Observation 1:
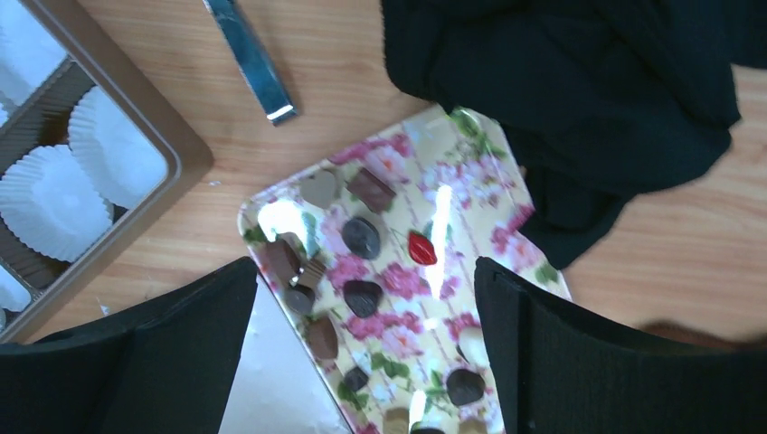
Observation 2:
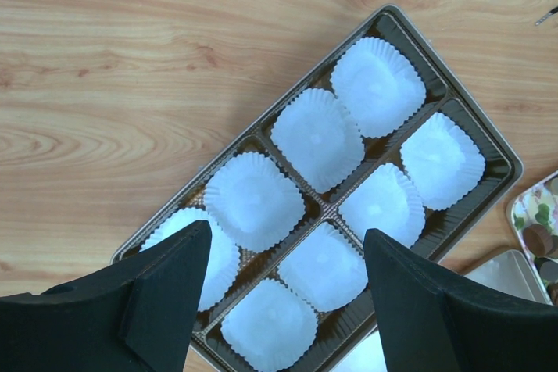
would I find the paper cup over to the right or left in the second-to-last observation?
left
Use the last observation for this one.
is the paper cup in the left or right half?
right
